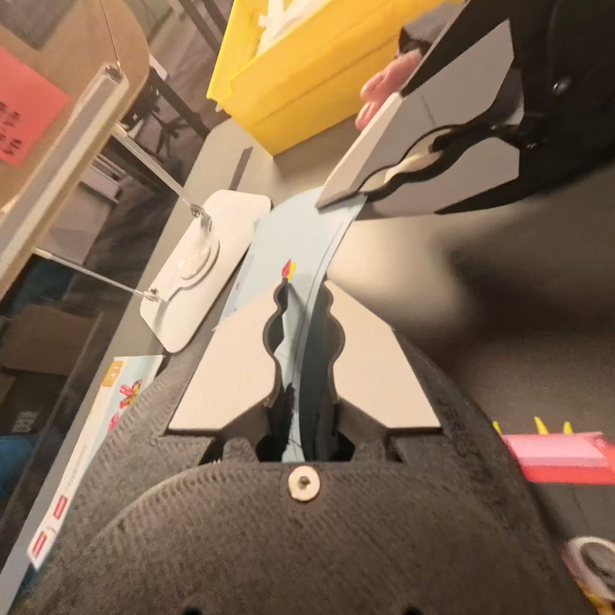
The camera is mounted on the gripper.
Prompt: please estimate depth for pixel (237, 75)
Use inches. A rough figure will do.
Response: Maybe 10in.

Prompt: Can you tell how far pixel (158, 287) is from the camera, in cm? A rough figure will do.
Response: 38cm from the camera.

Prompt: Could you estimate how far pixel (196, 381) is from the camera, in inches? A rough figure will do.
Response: It's 3in away.

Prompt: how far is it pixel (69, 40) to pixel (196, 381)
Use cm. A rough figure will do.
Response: Around 34cm.

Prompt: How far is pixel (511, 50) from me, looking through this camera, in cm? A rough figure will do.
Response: 10cm.

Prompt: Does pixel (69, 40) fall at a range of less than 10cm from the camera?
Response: No

